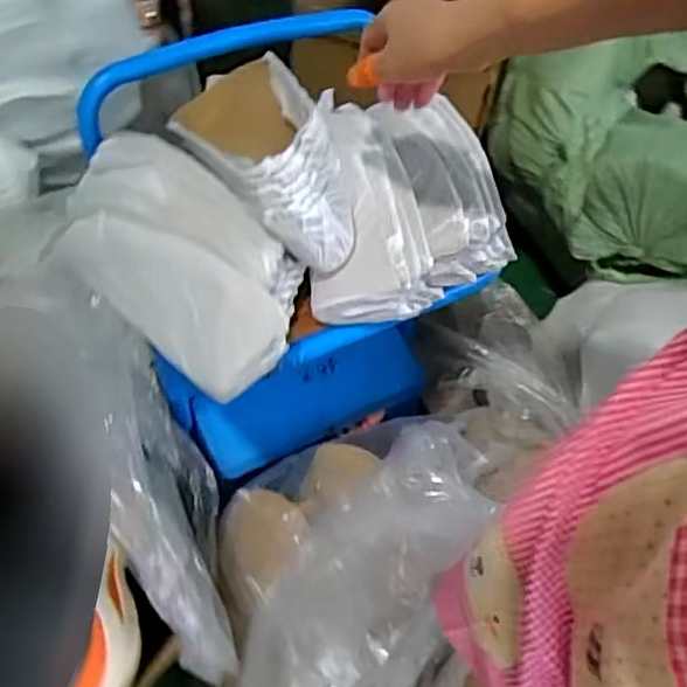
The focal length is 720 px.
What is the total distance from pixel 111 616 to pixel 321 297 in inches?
13.65

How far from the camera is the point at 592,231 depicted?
1168mm

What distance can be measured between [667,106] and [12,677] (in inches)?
53.36

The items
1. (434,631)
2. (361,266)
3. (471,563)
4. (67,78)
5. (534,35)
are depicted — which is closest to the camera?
(534,35)

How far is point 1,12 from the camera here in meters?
0.93

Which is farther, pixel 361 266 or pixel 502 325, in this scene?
pixel 502 325

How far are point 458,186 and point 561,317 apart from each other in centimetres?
49.6

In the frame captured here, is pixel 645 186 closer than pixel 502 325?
No

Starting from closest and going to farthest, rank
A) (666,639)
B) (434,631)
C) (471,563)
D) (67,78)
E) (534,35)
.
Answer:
(666,639)
(534,35)
(471,563)
(434,631)
(67,78)

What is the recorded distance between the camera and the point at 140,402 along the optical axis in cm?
85.1

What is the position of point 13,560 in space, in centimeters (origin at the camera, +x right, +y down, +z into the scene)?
(-39.0, 25.6, 84.8)

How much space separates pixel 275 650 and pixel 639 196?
2.837 ft

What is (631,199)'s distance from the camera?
1.14 m

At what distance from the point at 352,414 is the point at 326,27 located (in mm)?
502

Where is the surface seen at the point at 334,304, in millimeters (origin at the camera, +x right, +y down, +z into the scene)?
(-8, -37, 673)

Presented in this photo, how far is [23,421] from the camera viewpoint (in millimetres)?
844

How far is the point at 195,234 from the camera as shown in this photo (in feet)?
2.06

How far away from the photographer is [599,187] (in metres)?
1.14

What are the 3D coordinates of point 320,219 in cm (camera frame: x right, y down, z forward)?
(-1.9, -10.6, 61.3)

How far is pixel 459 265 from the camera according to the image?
70.1cm

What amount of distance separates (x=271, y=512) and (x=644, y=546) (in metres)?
0.53

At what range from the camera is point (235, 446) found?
95.4cm
